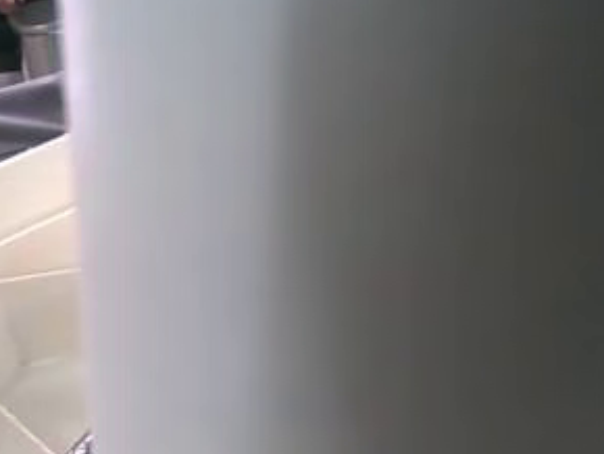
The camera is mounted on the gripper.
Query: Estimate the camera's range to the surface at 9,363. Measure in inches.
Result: 11.6in
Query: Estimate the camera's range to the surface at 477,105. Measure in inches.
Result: 1.9in
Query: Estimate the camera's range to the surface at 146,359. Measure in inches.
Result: 2.3in
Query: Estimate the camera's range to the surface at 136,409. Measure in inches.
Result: 2.4in
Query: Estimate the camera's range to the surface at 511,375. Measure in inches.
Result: 1.9in
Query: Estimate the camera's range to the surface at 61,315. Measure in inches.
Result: 12.8in
